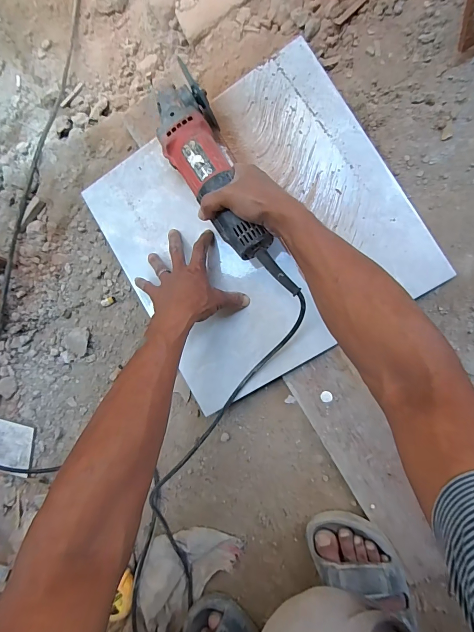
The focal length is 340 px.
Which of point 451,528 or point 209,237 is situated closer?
point 451,528

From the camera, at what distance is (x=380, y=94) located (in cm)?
45.7

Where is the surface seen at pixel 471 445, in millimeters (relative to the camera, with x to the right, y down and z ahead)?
(144, 79, 202)

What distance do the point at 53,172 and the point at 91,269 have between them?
18.6cm

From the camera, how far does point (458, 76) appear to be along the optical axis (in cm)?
43.5

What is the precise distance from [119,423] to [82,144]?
0.53 meters

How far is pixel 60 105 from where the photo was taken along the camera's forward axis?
2.269ft

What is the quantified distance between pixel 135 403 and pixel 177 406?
10.32 inches

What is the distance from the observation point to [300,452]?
0.51 metres

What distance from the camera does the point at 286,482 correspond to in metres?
0.52

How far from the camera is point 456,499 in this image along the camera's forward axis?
0.604 feet

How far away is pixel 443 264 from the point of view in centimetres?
43.3

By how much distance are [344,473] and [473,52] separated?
600mm

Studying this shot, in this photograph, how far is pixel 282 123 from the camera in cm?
47.9

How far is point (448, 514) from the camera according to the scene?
0.18 metres

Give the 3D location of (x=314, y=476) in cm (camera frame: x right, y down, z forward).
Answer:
(11.6, 24.0, 50.5)

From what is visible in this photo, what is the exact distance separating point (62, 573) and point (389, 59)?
653 millimetres

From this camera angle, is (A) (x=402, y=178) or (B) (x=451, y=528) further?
(A) (x=402, y=178)

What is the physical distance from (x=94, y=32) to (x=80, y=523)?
2.883ft

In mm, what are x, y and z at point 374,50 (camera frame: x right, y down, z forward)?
(193, -372, 461)

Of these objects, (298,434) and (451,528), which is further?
(298,434)
